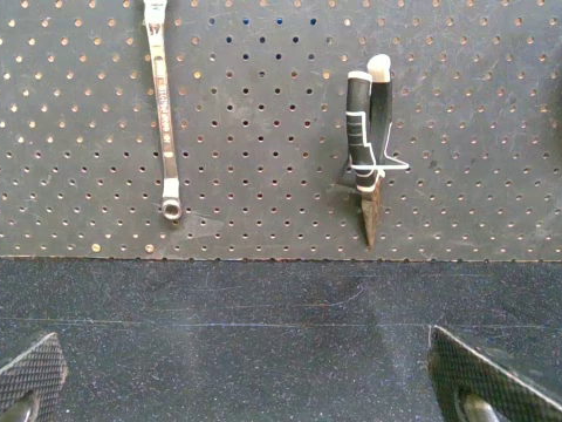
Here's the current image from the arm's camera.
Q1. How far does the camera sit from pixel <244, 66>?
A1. 301 mm.

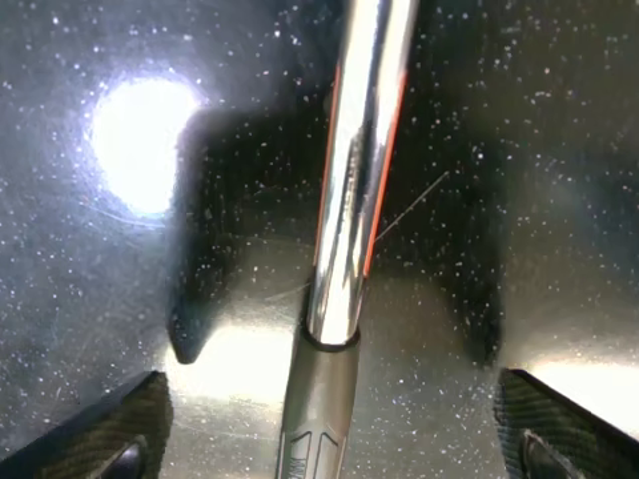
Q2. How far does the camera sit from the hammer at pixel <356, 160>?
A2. 73 mm.

